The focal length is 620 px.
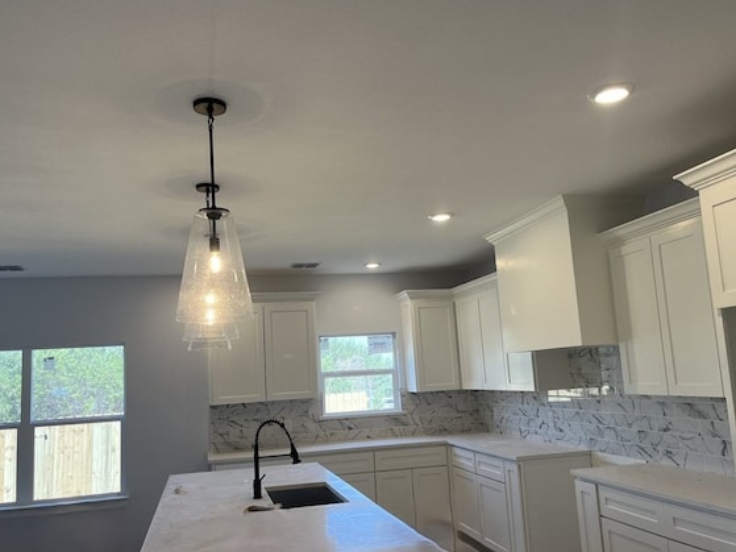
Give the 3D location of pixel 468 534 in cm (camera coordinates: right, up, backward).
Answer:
(85, -220, -531)

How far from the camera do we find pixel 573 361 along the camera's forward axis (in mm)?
4664

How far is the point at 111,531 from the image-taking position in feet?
17.3

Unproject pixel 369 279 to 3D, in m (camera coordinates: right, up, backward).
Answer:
(0.01, -0.04, -6.31)

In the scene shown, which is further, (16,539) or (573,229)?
(16,539)

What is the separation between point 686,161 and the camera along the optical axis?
3220 mm

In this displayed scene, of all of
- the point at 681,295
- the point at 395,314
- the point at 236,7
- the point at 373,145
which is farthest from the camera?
the point at 395,314

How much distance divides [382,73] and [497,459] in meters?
3.47

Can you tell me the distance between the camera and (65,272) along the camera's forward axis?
17.4 feet

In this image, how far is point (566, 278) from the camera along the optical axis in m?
3.76

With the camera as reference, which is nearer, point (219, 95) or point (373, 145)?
point (219, 95)

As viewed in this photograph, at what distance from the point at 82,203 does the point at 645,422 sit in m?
3.58

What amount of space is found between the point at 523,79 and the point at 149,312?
444 cm

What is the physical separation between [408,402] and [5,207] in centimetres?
402

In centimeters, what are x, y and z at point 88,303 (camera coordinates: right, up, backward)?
(-252, -25, -558)

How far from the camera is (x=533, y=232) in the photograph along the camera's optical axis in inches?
161

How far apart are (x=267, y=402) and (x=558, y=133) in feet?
13.1

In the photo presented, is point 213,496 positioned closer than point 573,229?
Yes

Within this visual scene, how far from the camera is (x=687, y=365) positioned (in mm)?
3194

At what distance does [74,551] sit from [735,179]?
18.0 ft

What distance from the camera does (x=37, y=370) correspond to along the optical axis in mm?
5462

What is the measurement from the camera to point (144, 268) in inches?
210

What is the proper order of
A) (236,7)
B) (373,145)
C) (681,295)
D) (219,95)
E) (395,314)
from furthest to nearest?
1. (395,314)
2. (681,295)
3. (373,145)
4. (219,95)
5. (236,7)
